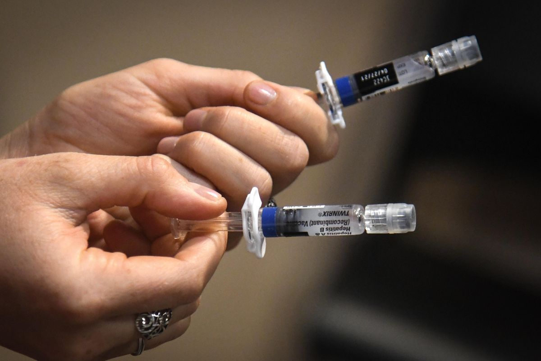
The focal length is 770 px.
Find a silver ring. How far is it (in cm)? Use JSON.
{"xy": [152, 322], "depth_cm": 22.5}
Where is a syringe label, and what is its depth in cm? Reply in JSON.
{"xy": [317, 221], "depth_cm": 23.6}
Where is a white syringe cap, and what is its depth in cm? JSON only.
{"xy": [456, 54], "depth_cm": 26.1}
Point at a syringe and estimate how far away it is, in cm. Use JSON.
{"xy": [303, 222], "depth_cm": 23.6}
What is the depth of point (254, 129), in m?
0.268
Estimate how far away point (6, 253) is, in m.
0.215
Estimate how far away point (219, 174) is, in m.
0.263
